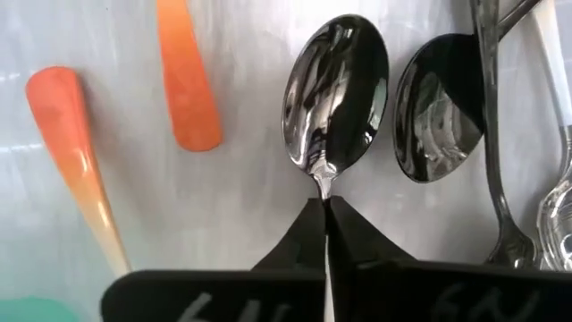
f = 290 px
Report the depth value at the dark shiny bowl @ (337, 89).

Depth: 3.6 inches.

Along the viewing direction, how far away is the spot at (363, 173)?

About 4.4 inches.

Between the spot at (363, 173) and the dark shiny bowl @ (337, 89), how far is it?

Approximately 1.4 inches.

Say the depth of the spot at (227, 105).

4.1 inches, roughly.

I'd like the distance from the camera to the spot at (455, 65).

Roughly 3.8 inches.

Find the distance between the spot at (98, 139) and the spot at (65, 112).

I'd say 0.5 inches.

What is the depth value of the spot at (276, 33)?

It's roughly 3.9 inches from the lens.

